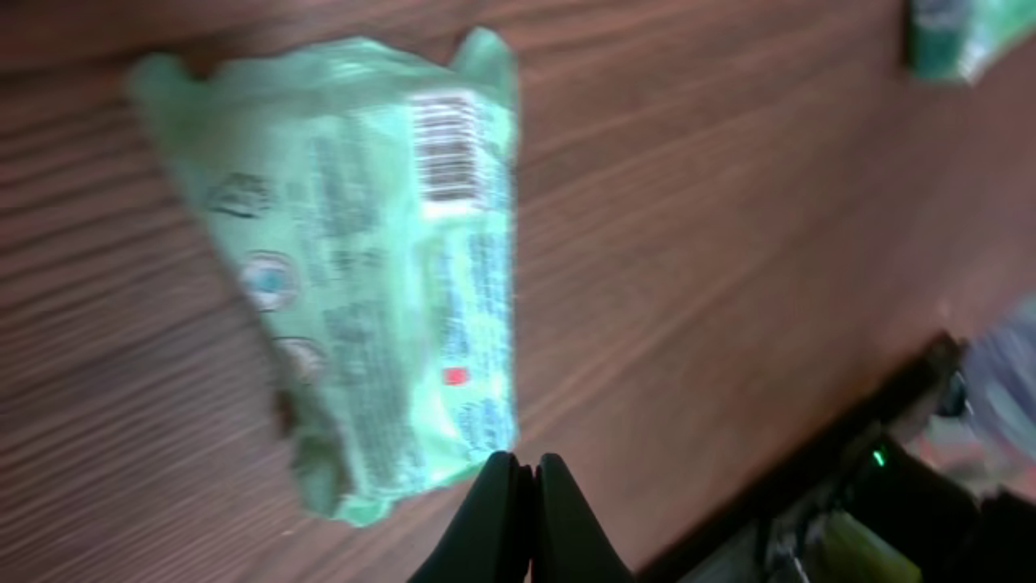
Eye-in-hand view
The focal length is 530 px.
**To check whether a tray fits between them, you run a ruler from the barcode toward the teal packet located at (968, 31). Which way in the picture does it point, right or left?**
Right.

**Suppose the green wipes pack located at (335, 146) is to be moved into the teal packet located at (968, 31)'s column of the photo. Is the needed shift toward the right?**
Yes.

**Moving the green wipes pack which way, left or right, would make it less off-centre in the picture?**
Right.

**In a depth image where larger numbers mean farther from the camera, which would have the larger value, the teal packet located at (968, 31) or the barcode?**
The teal packet.

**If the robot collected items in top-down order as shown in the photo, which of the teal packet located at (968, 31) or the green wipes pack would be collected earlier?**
The teal packet.

